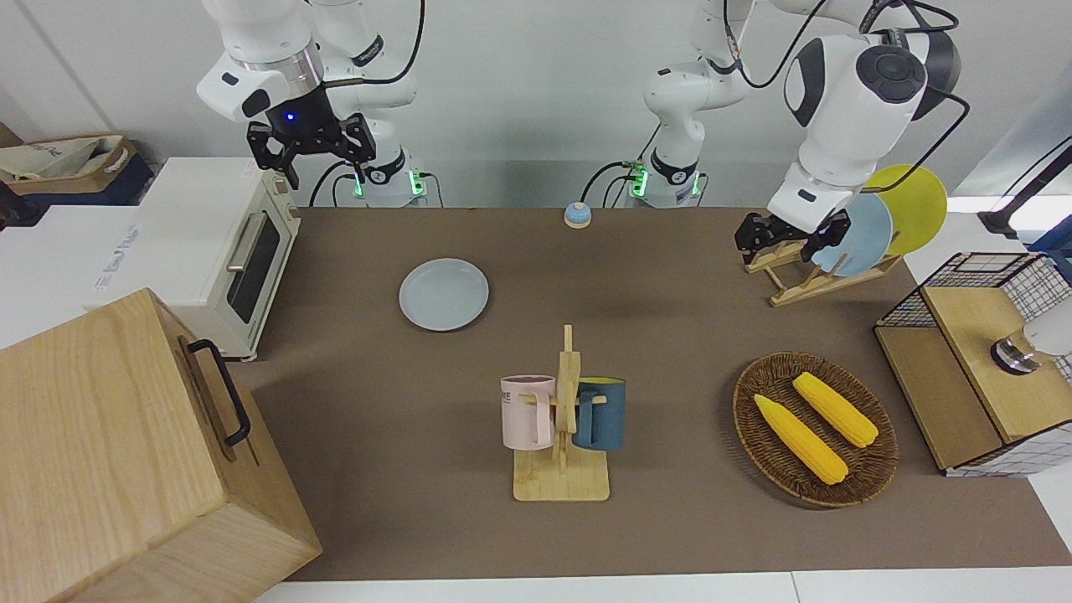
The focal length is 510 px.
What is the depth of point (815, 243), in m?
0.768
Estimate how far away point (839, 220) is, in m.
0.742
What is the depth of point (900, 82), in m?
0.527
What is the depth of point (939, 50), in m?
0.591
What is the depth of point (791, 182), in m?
0.652
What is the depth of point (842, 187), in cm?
62.5
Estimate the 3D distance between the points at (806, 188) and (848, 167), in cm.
5.3
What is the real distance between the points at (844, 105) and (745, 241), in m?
0.251
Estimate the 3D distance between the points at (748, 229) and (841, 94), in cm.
23.6
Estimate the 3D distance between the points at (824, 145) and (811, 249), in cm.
24.2
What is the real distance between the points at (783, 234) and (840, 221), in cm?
8.1
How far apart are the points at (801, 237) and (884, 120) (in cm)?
24.9
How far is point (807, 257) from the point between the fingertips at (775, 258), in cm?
4.7
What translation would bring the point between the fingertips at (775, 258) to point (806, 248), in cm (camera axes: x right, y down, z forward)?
4.2, -1.4, -1.8
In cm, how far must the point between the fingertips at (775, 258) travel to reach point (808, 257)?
4.8
